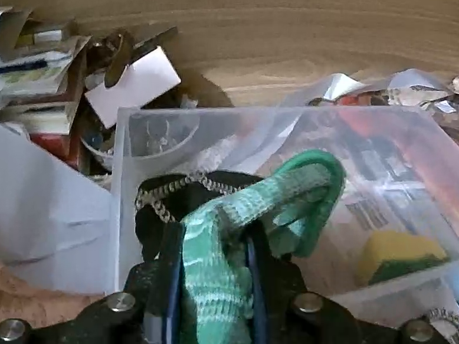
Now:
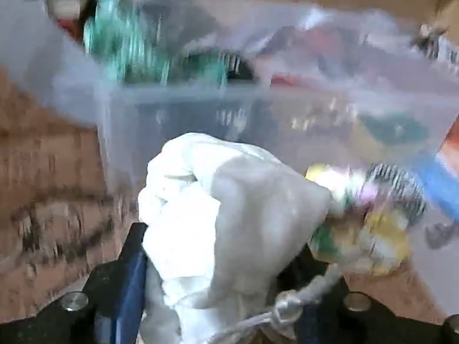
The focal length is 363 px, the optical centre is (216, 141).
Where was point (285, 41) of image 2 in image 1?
[311, 120]
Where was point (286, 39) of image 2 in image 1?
[312, 118]
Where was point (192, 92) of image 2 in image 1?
hidden
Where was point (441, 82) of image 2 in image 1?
out of view
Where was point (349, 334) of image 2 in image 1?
on the gripper
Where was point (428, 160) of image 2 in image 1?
out of view
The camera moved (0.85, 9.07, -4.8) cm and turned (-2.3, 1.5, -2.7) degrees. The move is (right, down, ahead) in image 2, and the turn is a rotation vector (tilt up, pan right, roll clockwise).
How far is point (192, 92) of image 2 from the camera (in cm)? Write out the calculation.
Same point in image 1: hidden, so can't triangulate
Depth by eye ~ 18.2 cm
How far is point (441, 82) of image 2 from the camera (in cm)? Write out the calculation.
Same point in image 1: out of view, so can't triangulate
Depth by eye ~ 24.7 cm
